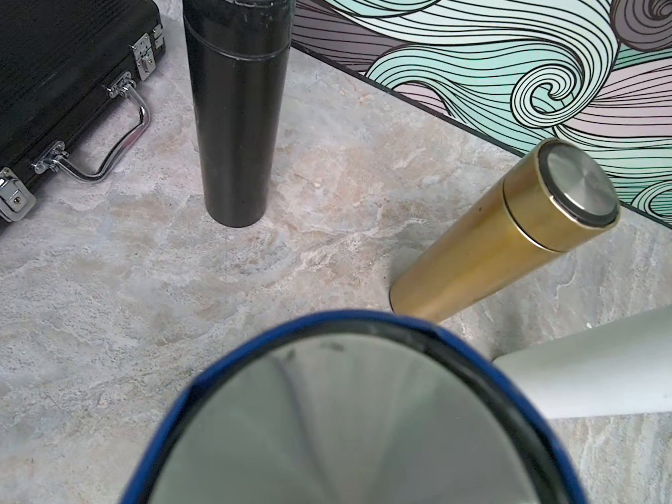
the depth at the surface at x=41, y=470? I'd say 25.2 cm.
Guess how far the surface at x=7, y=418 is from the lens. Around 25.9 cm.
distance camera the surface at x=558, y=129 Roughly 54.6 cm from the viewpoint.
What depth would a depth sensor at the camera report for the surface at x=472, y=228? Its depth is about 24.6 cm.
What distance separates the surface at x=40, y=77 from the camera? Maybe 30.7 cm.
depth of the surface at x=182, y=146 Roughly 39.2 cm from the viewpoint.
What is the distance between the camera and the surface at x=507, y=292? Approximately 43.1 cm.
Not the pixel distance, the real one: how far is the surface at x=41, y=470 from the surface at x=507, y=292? They're about 48.2 cm apart.
